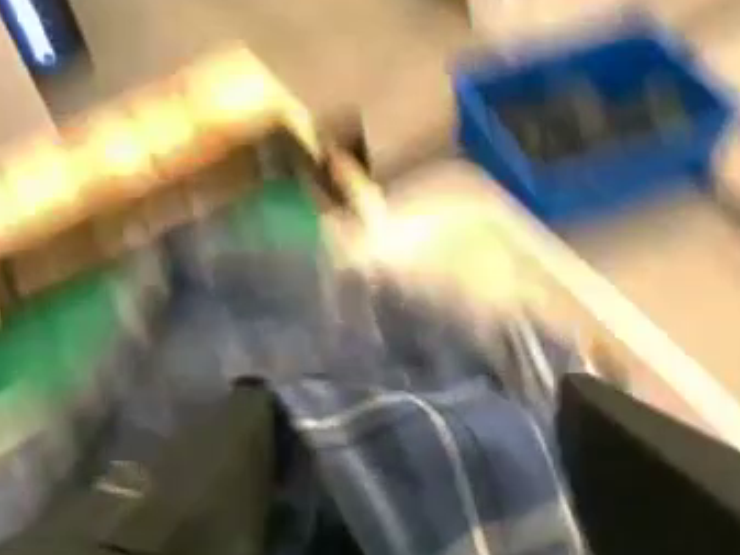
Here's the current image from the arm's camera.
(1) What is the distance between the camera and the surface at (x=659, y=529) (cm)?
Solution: Approximately 7.8 cm
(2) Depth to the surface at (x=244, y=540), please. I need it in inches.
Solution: Approximately 3.3 in
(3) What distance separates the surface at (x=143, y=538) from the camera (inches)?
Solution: Approximately 2.3 in
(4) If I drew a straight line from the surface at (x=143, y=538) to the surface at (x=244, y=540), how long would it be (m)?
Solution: Approximately 0.028 m
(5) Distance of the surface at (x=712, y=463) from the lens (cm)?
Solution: Approximately 7.4 cm
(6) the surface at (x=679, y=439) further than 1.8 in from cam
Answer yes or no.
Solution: Yes
